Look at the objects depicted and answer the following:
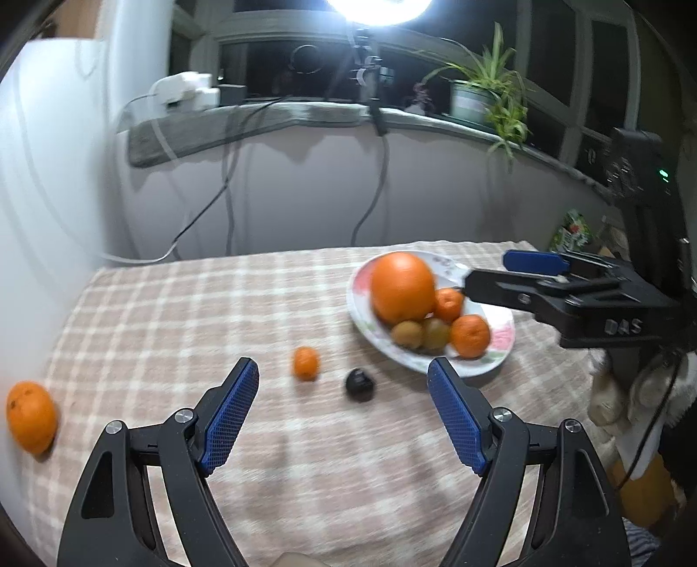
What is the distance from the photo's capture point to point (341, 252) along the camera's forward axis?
37.2 cm

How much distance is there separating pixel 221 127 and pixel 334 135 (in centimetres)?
19.5

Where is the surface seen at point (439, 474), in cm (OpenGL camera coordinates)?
(7.1, -13.6, -15.5)

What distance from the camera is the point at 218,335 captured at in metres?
0.24

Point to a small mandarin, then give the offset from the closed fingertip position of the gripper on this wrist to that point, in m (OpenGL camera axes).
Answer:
(306, 363), offset (-0.030, -0.024, -0.079)

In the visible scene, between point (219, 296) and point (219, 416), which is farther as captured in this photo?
point (219, 296)

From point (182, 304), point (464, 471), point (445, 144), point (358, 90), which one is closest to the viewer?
point (464, 471)

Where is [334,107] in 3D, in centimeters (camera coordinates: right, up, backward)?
(-1.5, 30.5, -37.1)

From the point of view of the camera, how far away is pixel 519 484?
43 mm

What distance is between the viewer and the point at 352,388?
0.20m

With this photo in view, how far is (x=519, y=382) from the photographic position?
21.9 centimetres

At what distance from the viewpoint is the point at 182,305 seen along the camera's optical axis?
0.26 meters

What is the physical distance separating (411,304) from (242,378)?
0.17 metres

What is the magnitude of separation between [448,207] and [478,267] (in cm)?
23.4

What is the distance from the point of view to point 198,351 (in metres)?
0.22

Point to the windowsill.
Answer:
(304,116)

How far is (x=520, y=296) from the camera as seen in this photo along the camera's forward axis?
0.11 metres

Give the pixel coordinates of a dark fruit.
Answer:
(360, 384)

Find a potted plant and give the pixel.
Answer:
(487, 93)

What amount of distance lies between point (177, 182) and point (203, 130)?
11.0 centimetres

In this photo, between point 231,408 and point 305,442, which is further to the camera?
point 305,442
